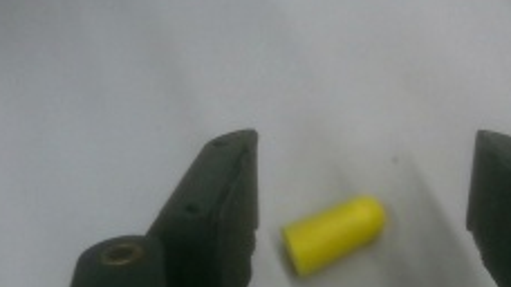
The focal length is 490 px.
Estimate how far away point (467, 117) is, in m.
0.13
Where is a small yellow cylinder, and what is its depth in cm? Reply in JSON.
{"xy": [337, 236], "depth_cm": 11.0}
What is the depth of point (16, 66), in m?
0.15
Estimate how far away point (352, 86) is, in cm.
13.9
